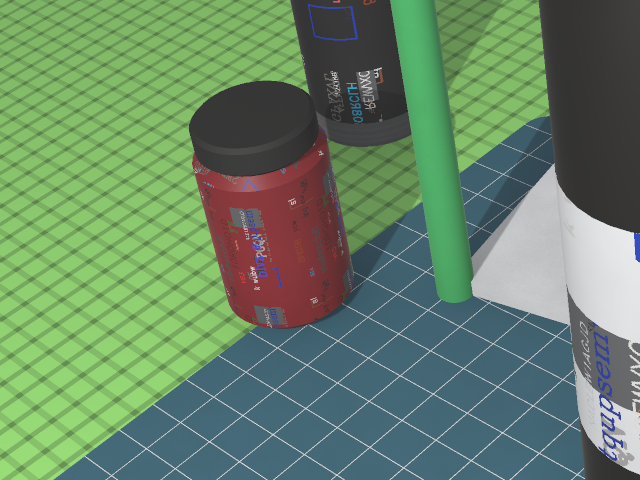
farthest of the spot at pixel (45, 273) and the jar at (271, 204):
spot at pixel (45, 273)
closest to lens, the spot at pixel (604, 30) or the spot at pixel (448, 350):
spot at pixel (604, 30)
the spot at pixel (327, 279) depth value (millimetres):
747
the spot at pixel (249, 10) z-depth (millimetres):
1008
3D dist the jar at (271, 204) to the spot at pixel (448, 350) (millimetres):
104
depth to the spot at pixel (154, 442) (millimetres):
717
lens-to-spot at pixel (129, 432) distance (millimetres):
725
